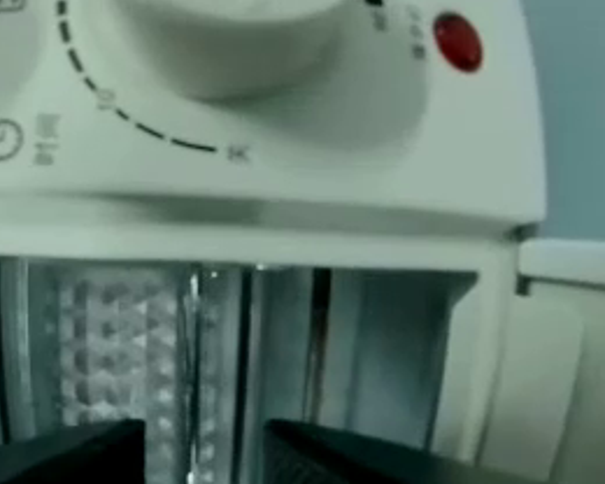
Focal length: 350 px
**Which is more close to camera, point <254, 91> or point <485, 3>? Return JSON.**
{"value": "point <254, 91>"}

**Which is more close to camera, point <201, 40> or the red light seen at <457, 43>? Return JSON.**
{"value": "point <201, 40>"}

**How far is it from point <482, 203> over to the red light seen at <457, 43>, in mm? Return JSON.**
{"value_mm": 31}

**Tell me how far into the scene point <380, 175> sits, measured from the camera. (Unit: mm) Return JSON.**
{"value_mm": 58}

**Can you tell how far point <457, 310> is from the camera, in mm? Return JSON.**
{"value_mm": 78}

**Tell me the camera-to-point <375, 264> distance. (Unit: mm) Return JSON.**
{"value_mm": 66}

